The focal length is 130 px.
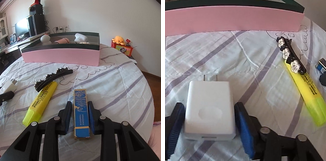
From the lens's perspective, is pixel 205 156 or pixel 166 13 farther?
pixel 166 13

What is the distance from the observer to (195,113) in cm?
9.3

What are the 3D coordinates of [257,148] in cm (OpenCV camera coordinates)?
(1.0, 4.1, 7.2)

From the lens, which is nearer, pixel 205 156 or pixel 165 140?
pixel 165 140

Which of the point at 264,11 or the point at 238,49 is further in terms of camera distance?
the point at 264,11

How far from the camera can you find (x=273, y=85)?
0.506 ft

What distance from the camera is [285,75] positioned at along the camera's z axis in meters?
0.169

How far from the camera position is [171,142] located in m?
0.067

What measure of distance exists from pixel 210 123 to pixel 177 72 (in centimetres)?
7.8

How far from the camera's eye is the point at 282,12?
0.214 meters

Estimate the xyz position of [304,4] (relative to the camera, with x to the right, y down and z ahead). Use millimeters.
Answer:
(949, -1041, 1555)

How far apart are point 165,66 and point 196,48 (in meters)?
0.050

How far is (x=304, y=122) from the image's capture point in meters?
0.129

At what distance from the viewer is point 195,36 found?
0.602ft

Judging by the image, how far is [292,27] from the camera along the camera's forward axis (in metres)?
0.250

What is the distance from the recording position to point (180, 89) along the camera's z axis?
12.1 centimetres

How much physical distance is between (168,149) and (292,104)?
128mm

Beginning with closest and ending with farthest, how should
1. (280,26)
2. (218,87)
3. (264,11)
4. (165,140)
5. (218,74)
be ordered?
(165,140), (218,87), (218,74), (264,11), (280,26)

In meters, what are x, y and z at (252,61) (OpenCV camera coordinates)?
(0.009, -0.025, 0.171)

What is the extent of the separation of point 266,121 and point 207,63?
3.76 inches

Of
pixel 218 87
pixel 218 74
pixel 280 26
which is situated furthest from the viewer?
pixel 280 26

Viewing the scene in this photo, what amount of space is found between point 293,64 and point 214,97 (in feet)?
0.353

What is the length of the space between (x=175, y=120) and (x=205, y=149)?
0.037m
